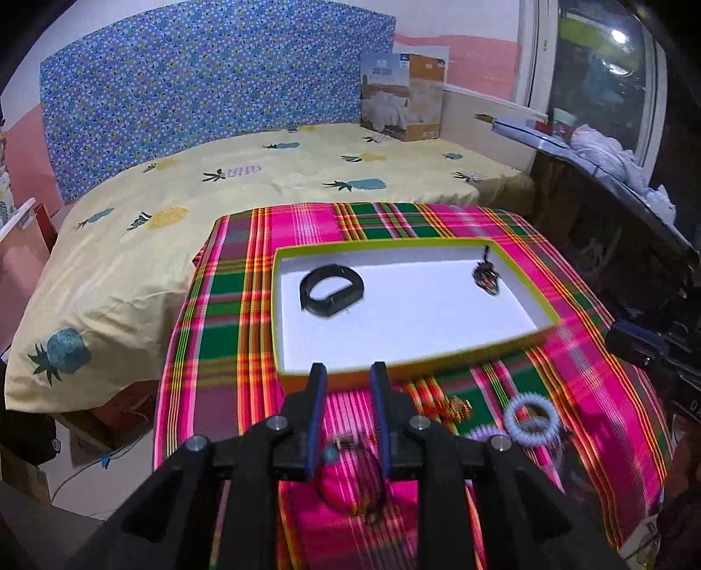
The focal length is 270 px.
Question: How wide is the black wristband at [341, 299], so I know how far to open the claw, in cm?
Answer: 6.5 cm

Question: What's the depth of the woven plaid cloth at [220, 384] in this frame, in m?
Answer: 0.192 m

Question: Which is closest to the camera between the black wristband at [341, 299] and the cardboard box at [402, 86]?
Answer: the black wristband

